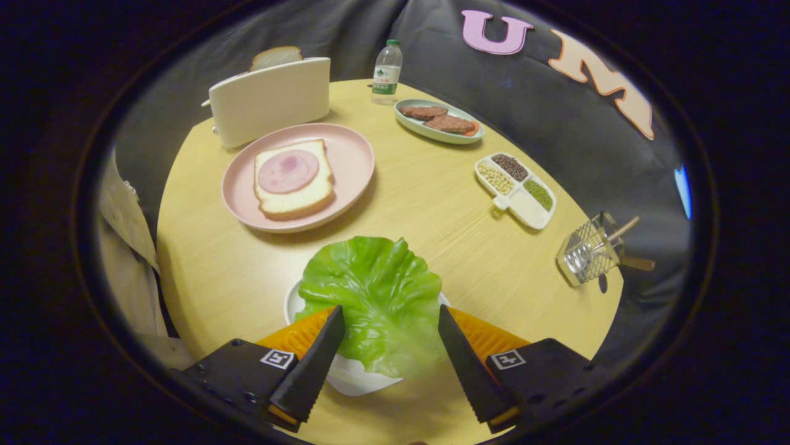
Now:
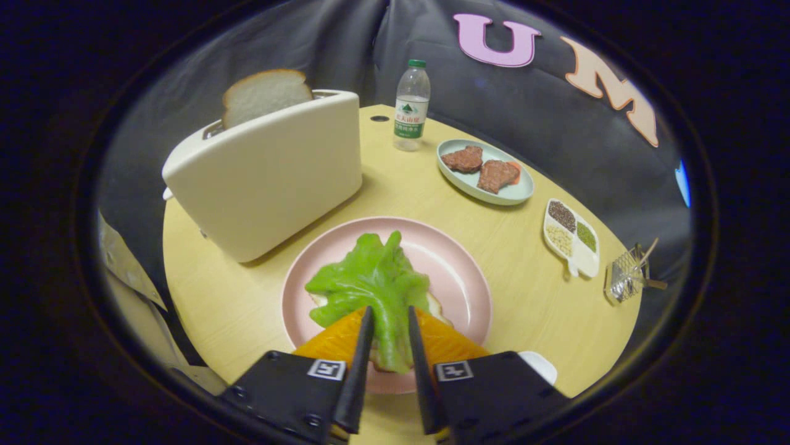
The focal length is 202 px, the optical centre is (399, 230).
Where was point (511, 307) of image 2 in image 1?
[411, 213]
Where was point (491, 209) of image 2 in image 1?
[428, 142]
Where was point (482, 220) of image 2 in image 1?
[414, 148]
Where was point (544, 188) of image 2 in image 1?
[504, 148]
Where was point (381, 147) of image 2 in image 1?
[359, 100]
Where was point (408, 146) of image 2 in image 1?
[384, 102]
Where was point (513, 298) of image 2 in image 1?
[416, 206]
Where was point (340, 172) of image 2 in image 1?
[309, 102]
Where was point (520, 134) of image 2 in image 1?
[501, 108]
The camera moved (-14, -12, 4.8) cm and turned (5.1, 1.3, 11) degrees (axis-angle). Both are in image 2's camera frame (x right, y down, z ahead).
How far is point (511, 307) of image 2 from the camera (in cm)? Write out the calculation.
In image 1: (411, 213)
Lens distortion: too large to triangulate
Depth ≈ 21.7 cm
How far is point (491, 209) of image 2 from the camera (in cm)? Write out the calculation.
In image 1: (428, 142)
Lens distortion: too large to triangulate
Depth ≈ 31.2 cm
